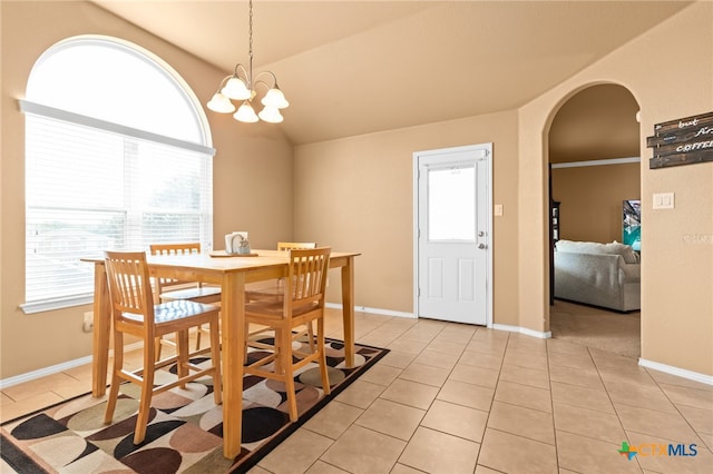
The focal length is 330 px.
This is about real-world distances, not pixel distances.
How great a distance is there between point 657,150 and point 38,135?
469cm

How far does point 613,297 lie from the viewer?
14.2 ft

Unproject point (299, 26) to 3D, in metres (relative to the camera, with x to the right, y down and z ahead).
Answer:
(-0.51, -1.87, 2.90)

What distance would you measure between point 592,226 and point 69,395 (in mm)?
9078

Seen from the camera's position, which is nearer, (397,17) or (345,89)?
(397,17)

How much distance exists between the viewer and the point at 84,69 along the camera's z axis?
271cm

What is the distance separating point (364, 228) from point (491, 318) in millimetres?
1937

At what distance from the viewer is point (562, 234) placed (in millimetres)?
7727

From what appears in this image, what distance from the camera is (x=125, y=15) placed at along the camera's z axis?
2.77 metres

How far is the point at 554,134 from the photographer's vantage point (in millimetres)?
5594

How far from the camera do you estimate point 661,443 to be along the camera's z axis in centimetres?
168

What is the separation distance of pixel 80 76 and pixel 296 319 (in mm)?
2723

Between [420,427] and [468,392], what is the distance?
577 mm

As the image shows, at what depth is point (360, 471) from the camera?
149 cm

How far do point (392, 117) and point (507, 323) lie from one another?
2772 mm

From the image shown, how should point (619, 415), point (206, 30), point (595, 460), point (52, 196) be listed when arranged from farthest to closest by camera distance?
point (206, 30)
point (52, 196)
point (619, 415)
point (595, 460)

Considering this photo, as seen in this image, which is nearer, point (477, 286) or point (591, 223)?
point (477, 286)

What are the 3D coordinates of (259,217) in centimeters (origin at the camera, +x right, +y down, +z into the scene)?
(-128, -26, 431)

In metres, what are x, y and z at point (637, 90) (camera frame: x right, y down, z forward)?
(2.29, -1.19, 2.67)

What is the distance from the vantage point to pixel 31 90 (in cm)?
241

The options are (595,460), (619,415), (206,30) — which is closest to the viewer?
(595,460)

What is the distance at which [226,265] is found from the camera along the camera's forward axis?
1.79 metres

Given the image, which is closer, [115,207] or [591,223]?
[115,207]
